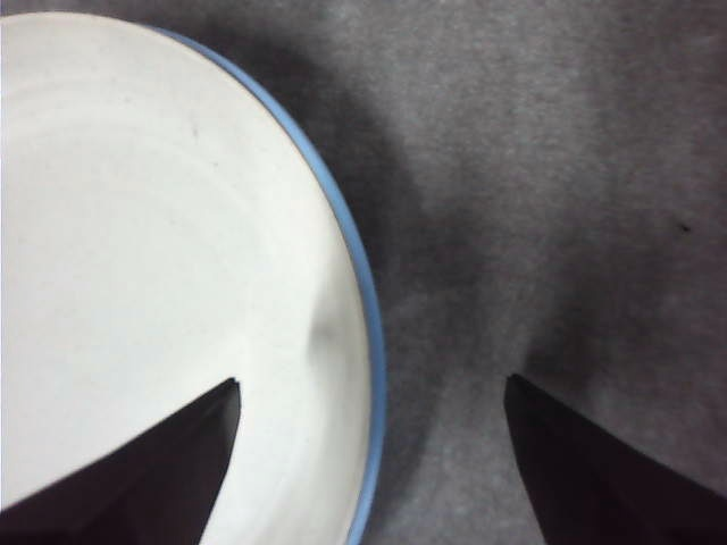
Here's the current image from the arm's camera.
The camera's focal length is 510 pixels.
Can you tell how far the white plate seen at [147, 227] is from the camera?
Approx. 16.0 cm.
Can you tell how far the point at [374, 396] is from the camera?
Approx. 11.5 cm.
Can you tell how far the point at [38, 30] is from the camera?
Approx. 14.5 cm.
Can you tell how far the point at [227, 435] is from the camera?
Approx. 11.3 cm.
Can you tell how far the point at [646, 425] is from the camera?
Approx. 12.4 cm.
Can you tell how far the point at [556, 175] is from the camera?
Approx. 13.2 cm.
